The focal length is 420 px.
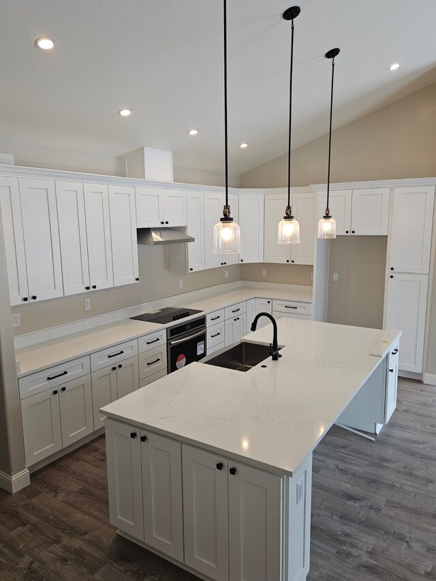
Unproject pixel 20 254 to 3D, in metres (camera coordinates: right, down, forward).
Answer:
(-1.59, -0.29, 3.36)

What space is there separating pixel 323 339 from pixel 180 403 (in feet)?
5.87

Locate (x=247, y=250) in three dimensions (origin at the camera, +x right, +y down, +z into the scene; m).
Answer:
(0.44, -0.60, 6.27)

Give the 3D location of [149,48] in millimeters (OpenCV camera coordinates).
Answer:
(-474, -1676, 2900)

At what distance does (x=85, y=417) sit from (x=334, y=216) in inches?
153

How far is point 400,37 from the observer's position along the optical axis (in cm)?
368

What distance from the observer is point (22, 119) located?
3.35 meters

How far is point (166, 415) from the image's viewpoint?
239 cm

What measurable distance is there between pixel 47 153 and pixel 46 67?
1.16 m

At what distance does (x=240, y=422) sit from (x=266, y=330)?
1880mm

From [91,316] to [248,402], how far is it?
2.42 m

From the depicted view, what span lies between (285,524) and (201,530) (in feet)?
1.67

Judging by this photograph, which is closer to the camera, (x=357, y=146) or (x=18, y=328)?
(x=18, y=328)

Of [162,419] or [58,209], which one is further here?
[58,209]

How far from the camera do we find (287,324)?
4.42m

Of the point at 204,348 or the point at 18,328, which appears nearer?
the point at 18,328

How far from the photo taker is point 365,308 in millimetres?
5930

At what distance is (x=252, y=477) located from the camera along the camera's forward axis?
199 cm

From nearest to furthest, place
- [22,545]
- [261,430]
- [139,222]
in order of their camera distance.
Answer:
[261,430] < [22,545] < [139,222]

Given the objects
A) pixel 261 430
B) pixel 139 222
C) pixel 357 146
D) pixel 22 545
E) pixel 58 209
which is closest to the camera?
pixel 261 430

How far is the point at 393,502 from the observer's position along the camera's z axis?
3061mm

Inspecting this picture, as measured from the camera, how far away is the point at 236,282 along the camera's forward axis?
687cm

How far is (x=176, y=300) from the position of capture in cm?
560
